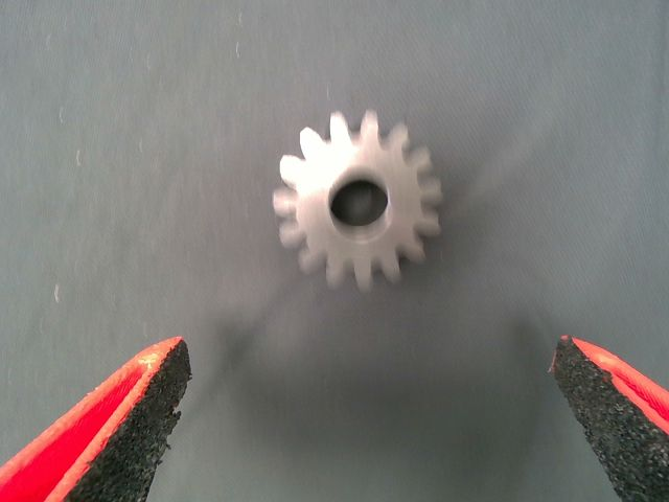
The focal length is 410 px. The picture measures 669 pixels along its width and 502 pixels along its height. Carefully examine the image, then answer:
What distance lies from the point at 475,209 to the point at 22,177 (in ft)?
0.45

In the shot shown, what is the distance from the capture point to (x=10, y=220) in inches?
4.63

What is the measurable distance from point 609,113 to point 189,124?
0.13m

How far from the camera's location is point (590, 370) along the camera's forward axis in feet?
0.28

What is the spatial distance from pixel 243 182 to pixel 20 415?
106 millimetres

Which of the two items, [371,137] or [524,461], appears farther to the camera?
[524,461]

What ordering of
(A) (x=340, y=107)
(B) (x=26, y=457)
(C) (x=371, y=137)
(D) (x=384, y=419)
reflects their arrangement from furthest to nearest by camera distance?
(D) (x=384, y=419)
(A) (x=340, y=107)
(C) (x=371, y=137)
(B) (x=26, y=457)

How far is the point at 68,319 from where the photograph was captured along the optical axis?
12.5 centimetres

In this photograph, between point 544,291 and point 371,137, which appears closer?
point 371,137

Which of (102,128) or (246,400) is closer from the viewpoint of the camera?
(102,128)

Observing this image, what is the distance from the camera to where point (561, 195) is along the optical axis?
0.13m

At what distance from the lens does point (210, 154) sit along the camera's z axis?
0.388ft

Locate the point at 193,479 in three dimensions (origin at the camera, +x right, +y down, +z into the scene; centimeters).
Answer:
(-5.1, 7.8, 14.0)

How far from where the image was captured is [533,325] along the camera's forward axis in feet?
0.45

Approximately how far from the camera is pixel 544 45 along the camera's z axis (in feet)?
0.39

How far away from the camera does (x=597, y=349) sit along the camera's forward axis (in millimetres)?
88

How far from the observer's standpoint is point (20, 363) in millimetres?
127

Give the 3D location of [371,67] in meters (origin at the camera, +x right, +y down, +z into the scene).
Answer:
(0.010, -0.055, 0.116)

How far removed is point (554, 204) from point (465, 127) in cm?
3.9

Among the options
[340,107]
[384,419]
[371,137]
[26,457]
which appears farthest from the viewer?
[384,419]

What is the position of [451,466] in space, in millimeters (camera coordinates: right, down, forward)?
(42, 77, 148)

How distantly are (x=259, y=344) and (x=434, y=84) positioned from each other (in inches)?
3.82

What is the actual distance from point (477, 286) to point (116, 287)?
11.5 cm
